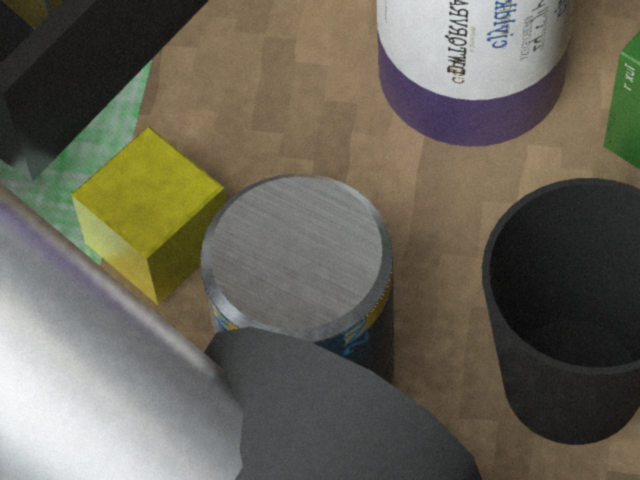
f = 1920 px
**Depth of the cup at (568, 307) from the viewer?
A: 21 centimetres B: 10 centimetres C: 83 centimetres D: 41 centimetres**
C

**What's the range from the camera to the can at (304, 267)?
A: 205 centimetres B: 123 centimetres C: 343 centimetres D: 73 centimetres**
D

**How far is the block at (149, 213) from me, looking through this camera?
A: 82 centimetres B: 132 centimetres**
A

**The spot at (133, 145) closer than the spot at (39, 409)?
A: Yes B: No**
B

